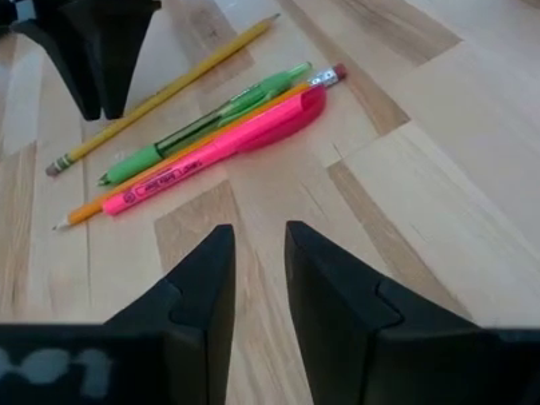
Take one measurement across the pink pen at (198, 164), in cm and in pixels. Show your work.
Actual size ≈ 13.3 cm
Edge pixels: (108, 213), (325, 97)
Size in the image = √((325 − 108)² + (213 − 97)²) = 246 px
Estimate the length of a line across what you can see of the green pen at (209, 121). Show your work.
Actual size ≈ 14.1 cm
Edge pixels: (101, 183), (310, 65)
Size in the image = √((310 − 101)² + (183 − 65)²) = 240 px
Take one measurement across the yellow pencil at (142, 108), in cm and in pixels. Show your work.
Actual size ≈ 19.3 cm
Edge pixels: (46, 174), (278, 15)
Size in the image = √((278 − 46)² + (174 − 15)²) = 281 px
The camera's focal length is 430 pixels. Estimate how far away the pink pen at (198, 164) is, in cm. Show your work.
Distance = focal length × actual size / size in the image = 430 × 13.3 / 246 = 23.2 cm
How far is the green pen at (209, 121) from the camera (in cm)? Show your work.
Distance = focal length × actual size / size in the image = 430 × 14.1 / 240 = 25.3 cm
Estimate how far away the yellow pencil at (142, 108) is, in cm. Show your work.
Distance = focal length × actual size / size in the image = 430 × 19.3 / 281 = 29.5 cm
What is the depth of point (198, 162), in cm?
23.0
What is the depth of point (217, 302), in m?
0.066
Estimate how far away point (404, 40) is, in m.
0.223
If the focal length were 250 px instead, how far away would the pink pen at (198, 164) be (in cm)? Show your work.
Distance = focal length × actual size / size in the image = 250 × 13.3 / 246 = 13.5 cm
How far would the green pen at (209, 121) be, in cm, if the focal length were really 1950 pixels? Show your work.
Distance = focal length × actual size / size in the image = 1950 × 14.1 / 240 = 114.6 cm
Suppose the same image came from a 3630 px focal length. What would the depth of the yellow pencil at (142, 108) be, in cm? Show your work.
Distance = focal length × actual size / size in the image = 3630 × 19.3 / 281 = 249.3 cm
